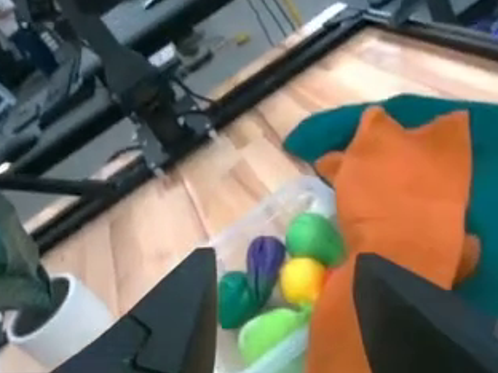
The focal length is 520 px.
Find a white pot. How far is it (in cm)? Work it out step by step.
Pixel: (51, 335)
Edge pixels: (27, 352), (90, 292)
Size in pixels = √((90 - 27)² + (352 - 292)²) = 87 px
True size ≈ 8.9 cm
Distance from the camera = focal length × true size / size in pixels = 520 × 8.9 / 87 = 53.2 cm
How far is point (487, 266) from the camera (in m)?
0.394
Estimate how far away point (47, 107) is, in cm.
127.2
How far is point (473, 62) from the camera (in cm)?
61.2
